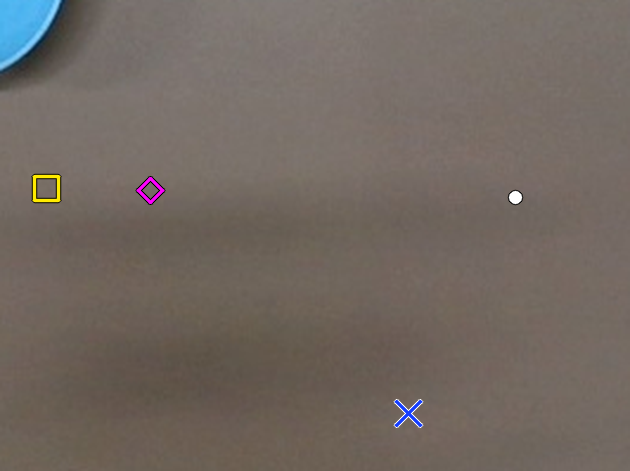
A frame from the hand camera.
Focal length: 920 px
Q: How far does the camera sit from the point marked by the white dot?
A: 56.8cm
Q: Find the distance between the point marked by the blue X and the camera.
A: 59.8cm
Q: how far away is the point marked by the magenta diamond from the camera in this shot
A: 55.3cm
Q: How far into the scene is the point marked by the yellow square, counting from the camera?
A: 54.9cm
